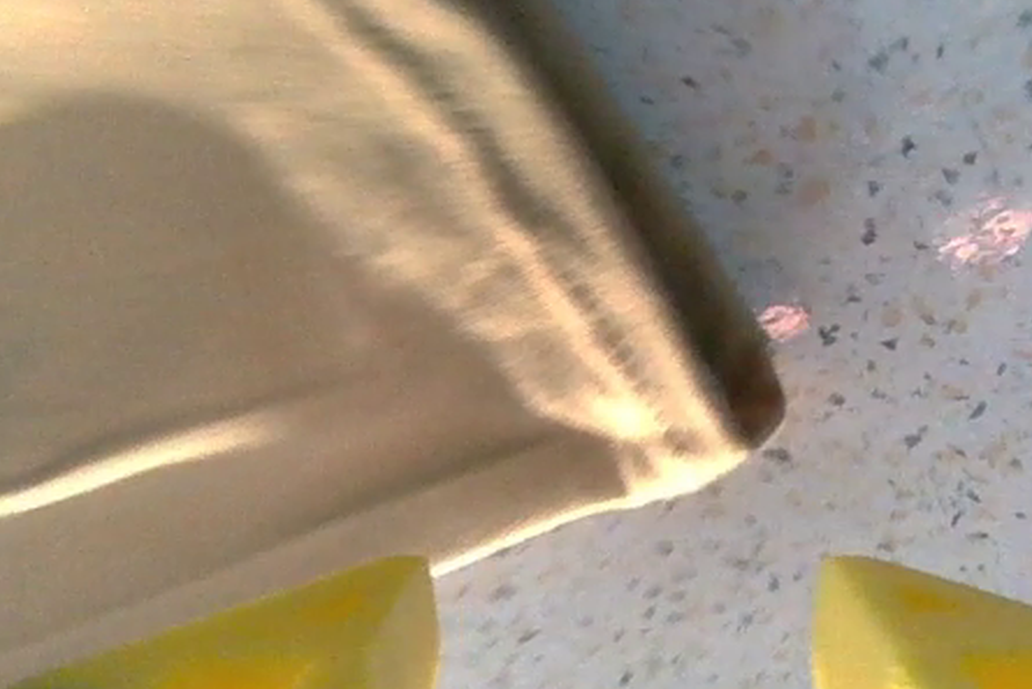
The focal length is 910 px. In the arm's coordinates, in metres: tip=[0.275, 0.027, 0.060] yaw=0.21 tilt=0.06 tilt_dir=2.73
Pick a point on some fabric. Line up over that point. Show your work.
Fabric: pixel (286, 267)
Spot straight below the gripper: (637, 366)
Error right in the image ≈ -0.051 m
Error up in the image ≈ 0.016 m
Image right, in the arm's axes = (cos(yaw), sin(yaw)) = (cos(0.21), sin(0.21)) = (0.978, 0.208)
Image up, in the arm's axes = (-sin(yaw), cos(yaw)) = (-0.208, 0.978)
Move = error right · image right + error up · image up = -0.051 · (0.978, 0.208) + 0.016 · (-0.208, 0.978) = (-0.053, 0.005) m
Goal = tip + move = (0.275, 0.027) + (-0.053, 0.005) = (0.222, 0.032) m
Distance to move = √((-0.053)² + 0.005²) = 0.053 m
Lined up to begin with (within 0.02 m)? 0.053 ≥ 0.02, so no
